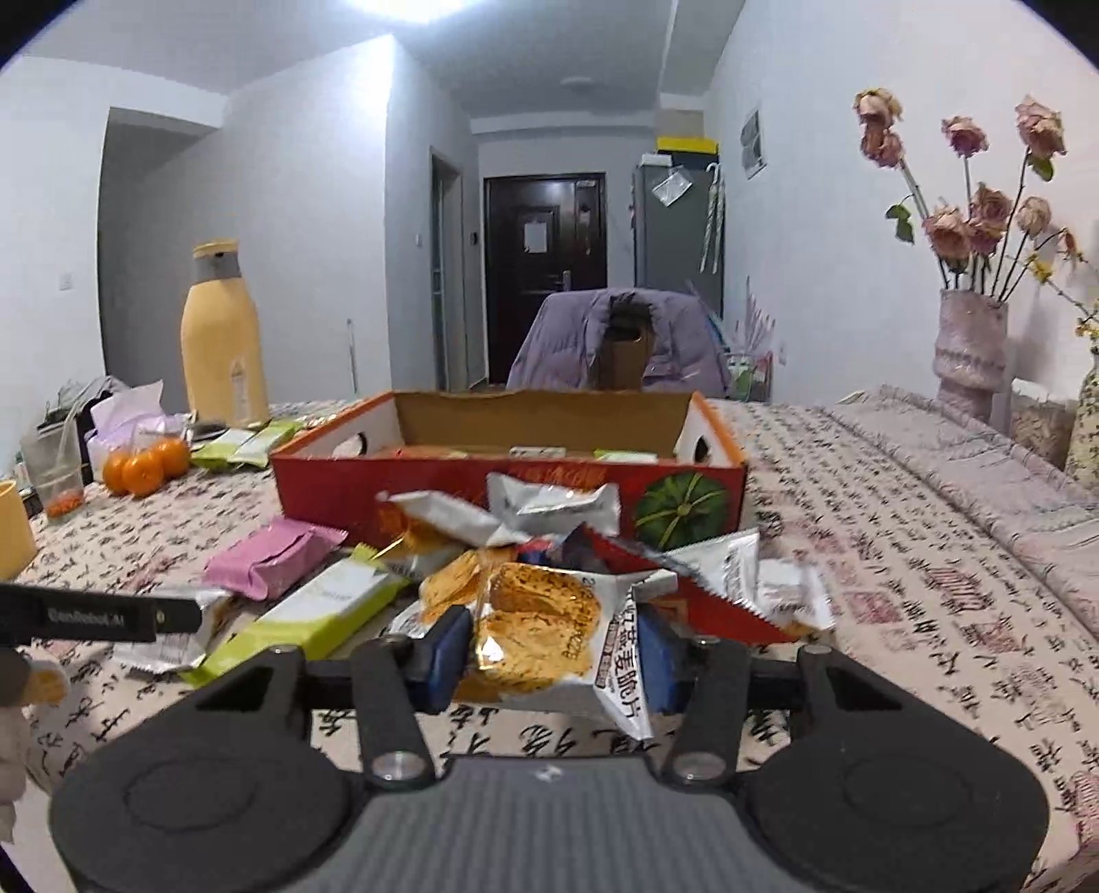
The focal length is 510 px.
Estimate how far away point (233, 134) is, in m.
2.245
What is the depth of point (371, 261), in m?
2.575
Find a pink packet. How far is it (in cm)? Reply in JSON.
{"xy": [261, 565], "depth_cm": 27.4}
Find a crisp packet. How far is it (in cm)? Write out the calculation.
Pixel: (540, 510)
Endpoints: (489, 502), (619, 514)
Size in pixels = sqrt((619 - 489)^2 + (514 - 502)^2) = 131 px
Actual size ≈ 7.8 cm
Depth = focal length * actual size / size in pixels = 510 * 7.8 / 131 = 30.4 cm
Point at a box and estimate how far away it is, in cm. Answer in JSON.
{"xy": [685, 497], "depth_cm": 29.9}
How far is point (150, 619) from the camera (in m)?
0.170
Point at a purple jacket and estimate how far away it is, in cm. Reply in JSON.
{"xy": [558, 352], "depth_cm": 131.3}
